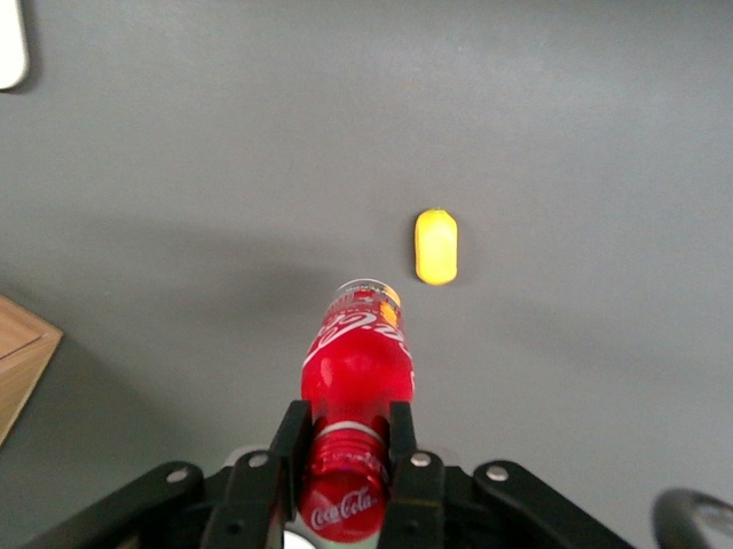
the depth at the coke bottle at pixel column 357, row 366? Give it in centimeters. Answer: Roughly 17.6cm.
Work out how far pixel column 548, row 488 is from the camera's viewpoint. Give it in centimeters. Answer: Roughly 9.6cm.
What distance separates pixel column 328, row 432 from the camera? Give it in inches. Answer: Roughly 5.5in.
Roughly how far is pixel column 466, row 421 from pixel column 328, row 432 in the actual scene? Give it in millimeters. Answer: Roughly 478mm.
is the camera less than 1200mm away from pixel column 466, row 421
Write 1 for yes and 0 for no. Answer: 1
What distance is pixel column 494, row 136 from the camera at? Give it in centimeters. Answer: Roughly 46.4cm.
